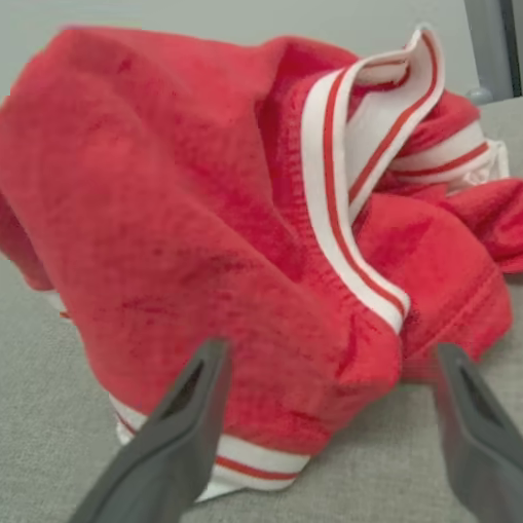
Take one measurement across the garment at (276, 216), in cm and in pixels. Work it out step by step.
Physical span ≈ 12.7 cm
Edges: (154, 32), (391, 388)
Span in the image = √((391 - 154)² + (388 - 32)²) = 428 px
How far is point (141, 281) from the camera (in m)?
0.129
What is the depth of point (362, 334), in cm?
15.3
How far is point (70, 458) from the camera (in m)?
0.224
